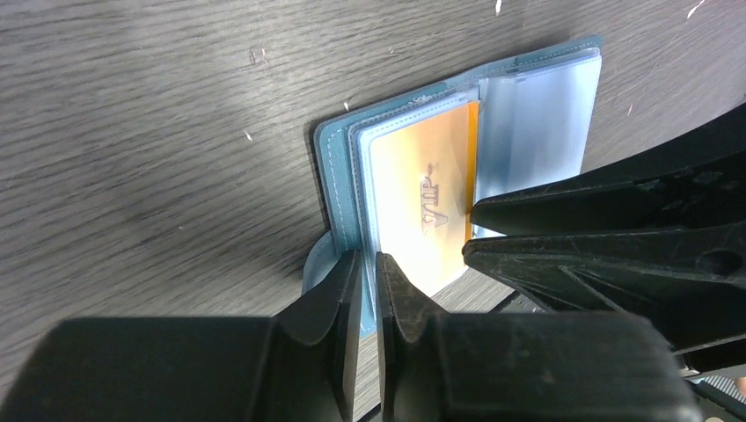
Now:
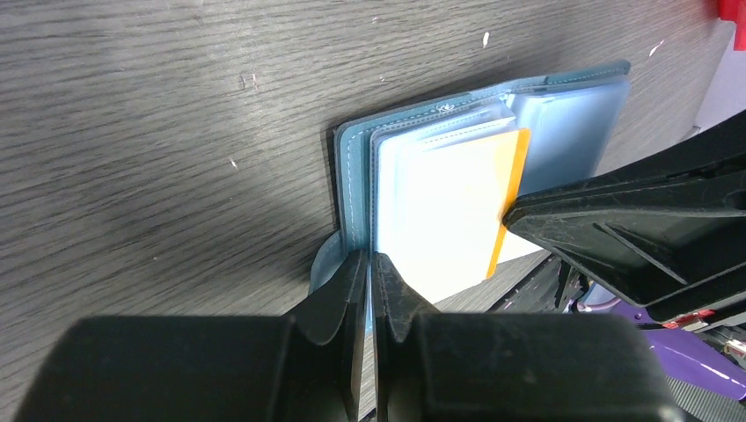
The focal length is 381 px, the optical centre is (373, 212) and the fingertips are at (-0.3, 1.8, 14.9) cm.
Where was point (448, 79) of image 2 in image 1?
[460, 49]
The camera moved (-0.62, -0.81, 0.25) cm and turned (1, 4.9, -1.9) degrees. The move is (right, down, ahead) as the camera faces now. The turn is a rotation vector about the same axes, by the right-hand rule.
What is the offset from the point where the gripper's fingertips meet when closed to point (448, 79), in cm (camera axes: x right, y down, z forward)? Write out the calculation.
In image 1: (460, 49)
Lens distortion: small
Corrected for the turn = (460, 49) rotated by (-1, -4.9, 1.9) degrees = (431, 62)
Disparity in x = 431 - 448 = -17 px
Pixels from centre = 431 - 373 = 58 px
Depth = (focal length · move right - pixels from centre · move ahead) / disparity = (381 · (-0.62) - 58 · 0.25) / (-17) = (-236.22 - 14.5) / (-17) = -250.72 / (-17) = 14.7 cm
Right of the camera = (x - centre x) · depth / focal length = (448 - 373) · 14.7 / 381 = 2.9 cm
Down from the camera = (y - centre y) · depth / focal length = (79 - 212) · 14.7 / 381 = -5.1 cm
From the fingertips = (right, down, depth) - fingertips = (2.9, -5.1, 14.7) - (-0.3, 1.8, 14.9) = (3.2, -6.9, -0.2) cm
Would closing now pinch that exact spot? no
